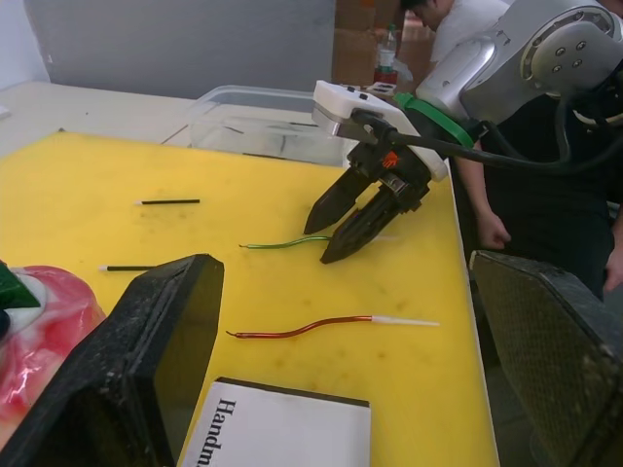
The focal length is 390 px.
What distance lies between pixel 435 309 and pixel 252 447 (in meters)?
0.149

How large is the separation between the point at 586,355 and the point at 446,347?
189 mm

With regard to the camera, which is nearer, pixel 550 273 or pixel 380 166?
pixel 550 273

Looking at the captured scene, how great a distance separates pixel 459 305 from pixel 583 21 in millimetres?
194

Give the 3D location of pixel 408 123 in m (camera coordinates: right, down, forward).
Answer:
(0.066, -0.079, 0.267)

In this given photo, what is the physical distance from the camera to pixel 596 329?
0.060 m

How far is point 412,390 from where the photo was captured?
213 mm

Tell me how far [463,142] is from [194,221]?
23.2 cm

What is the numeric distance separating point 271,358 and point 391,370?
71 mm

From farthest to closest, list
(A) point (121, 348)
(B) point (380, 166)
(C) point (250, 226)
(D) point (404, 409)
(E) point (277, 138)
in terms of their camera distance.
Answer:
(E) point (277, 138) → (C) point (250, 226) → (B) point (380, 166) → (D) point (404, 409) → (A) point (121, 348)

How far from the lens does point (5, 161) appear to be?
0.436 m

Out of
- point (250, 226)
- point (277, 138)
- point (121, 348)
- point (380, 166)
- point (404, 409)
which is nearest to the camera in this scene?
point (121, 348)

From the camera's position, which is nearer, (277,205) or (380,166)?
(380,166)

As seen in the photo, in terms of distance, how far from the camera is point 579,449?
0.202 ft

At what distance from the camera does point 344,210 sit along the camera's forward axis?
321 mm

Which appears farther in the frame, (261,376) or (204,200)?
(204,200)

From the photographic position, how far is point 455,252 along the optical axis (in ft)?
1.018

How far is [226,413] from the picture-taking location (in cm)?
18.9

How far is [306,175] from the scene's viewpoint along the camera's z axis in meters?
0.421

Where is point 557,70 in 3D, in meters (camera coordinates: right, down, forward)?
(0.162, -0.111, 0.253)

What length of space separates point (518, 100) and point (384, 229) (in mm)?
139

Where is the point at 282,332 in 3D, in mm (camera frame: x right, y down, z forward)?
(-19, 60, 243)

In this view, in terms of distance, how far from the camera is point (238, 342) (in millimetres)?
236
